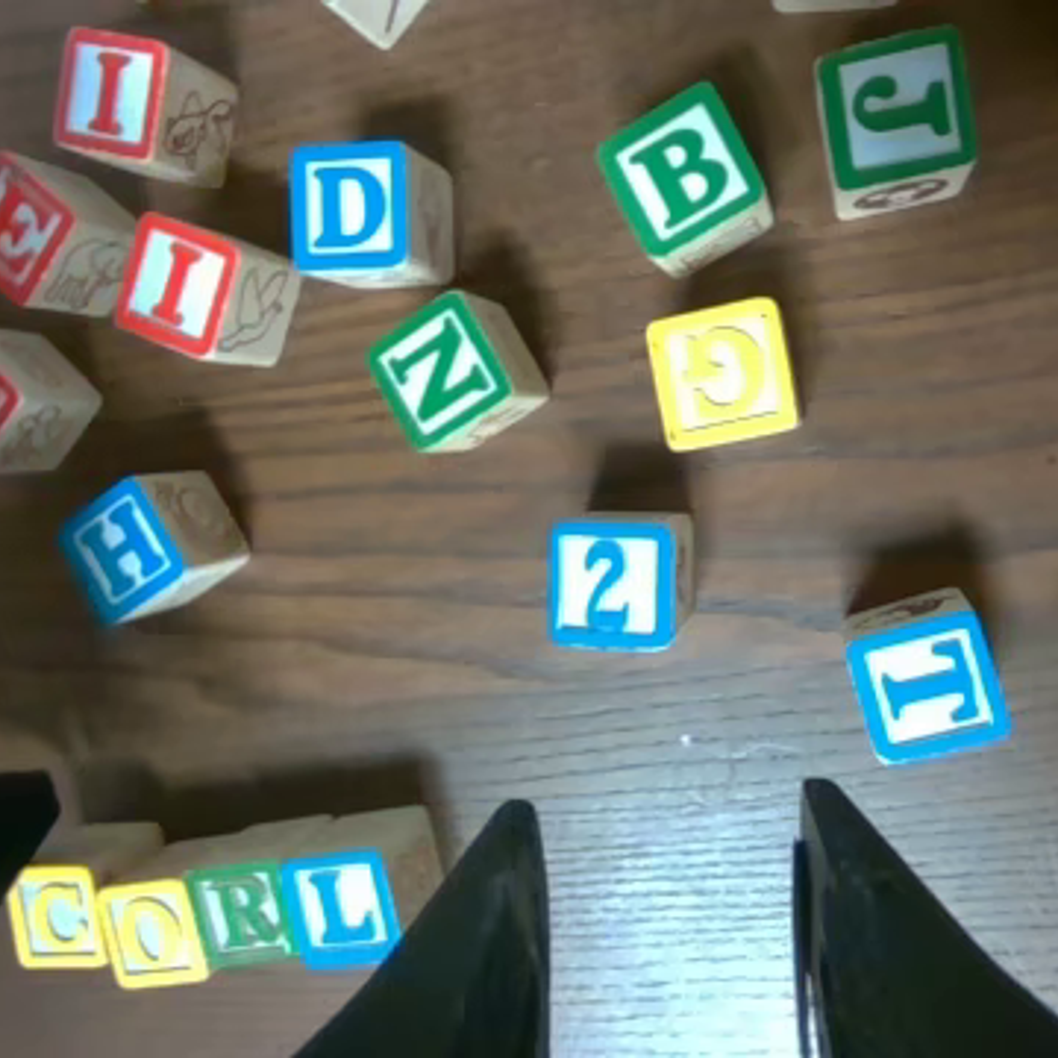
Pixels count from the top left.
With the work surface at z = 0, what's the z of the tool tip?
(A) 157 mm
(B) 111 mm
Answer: A
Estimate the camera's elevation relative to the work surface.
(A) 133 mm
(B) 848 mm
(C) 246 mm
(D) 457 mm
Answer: C
